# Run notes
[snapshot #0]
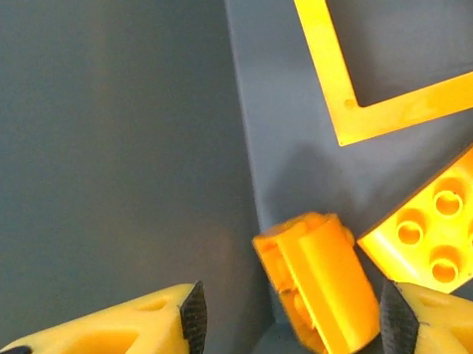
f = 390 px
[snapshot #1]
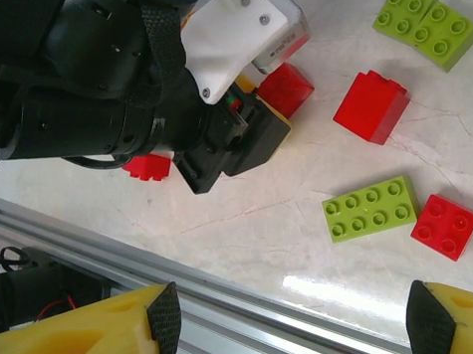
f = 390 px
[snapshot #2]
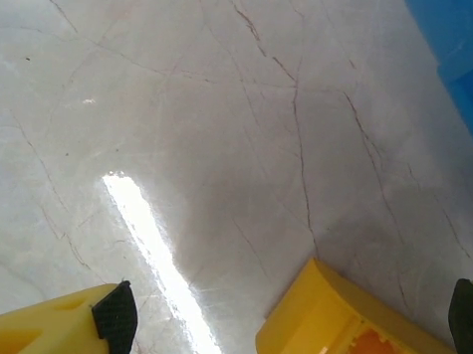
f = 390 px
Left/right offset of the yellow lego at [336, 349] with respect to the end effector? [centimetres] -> 1.2 cm to the right
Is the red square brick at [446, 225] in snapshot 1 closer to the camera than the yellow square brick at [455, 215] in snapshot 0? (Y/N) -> N
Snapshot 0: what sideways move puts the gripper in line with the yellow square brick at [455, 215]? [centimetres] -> 5.3 cm to the right
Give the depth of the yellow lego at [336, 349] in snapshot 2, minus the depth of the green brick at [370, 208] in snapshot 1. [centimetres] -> -16.8 cm
